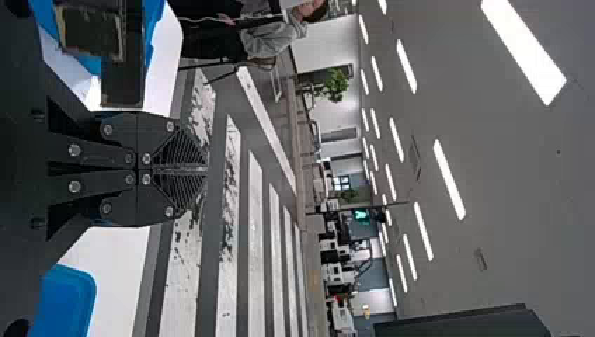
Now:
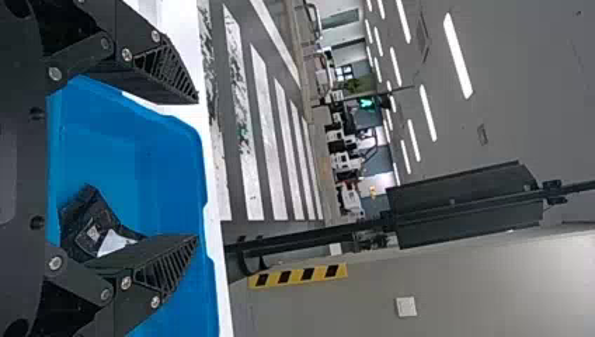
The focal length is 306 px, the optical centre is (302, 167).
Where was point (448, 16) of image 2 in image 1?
[437, 141]
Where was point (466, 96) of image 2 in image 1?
[460, 218]
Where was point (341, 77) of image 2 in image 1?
[338, 187]
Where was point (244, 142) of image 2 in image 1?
[227, 249]
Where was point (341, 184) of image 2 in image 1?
[332, 299]
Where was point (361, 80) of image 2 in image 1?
[357, 191]
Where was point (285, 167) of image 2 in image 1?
[270, 278]
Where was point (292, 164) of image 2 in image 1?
[278, 275]
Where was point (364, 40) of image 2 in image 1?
[361, 154]
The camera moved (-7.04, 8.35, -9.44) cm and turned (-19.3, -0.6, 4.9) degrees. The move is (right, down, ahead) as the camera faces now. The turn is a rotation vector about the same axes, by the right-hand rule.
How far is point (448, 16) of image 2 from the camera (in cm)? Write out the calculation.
In image 1: (437, 141)
Lens distortion: small
With the camera's turn undone = (437, 141) rotated by (19.3, 0.6, -4.9) degrees = (447, 16)
Disparity in x = 447 - 448 = -1 px, too small to triangulate
Depth by eye ≈ 430.9 cm
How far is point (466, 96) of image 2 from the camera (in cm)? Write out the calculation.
In image 1: (460, 218)
Lens distortion: small
With the camera's turn undone = (460, 218) rotated by (19.3, 0.6, -4.9) degrees = (465, 100)
Disparity in y = 100 - 96 = 4 px, too small to triangulate
Depth by eye ≈ 426.6 cm
